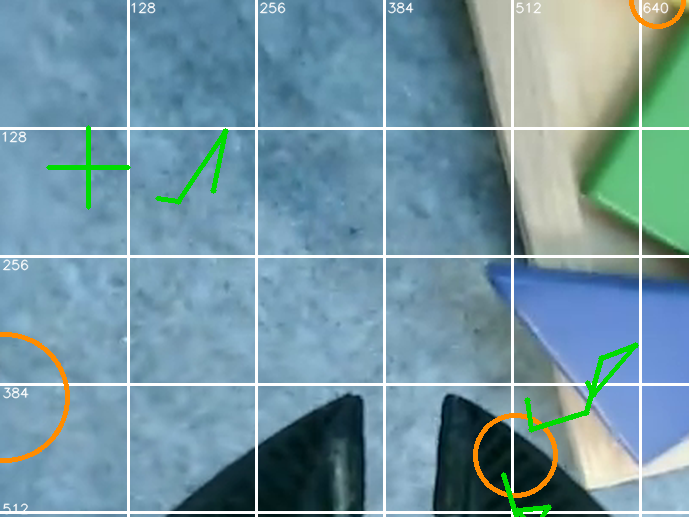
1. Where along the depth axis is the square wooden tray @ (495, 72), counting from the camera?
0.130 m.
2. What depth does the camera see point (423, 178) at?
0.142 m.
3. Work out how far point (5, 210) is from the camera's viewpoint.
0.147 m.
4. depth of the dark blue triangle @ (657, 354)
0.130 m.
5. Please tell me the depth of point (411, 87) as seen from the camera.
0.138 m.
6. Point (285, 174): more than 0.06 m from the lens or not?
Yep.
